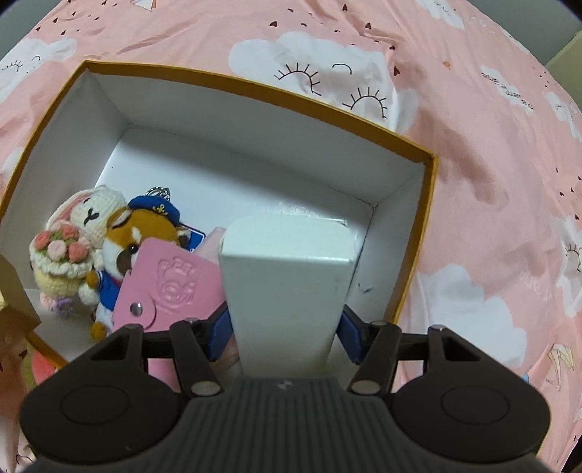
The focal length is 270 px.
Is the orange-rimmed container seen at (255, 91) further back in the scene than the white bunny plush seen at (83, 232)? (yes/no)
no
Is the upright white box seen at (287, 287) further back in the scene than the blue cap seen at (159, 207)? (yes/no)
no
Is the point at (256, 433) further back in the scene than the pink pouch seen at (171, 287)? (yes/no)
no
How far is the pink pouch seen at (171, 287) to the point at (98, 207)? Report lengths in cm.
~10.2 centimeters
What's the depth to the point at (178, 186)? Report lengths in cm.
~24.5 centimeters
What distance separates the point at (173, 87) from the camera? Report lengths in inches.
~6.7 inches
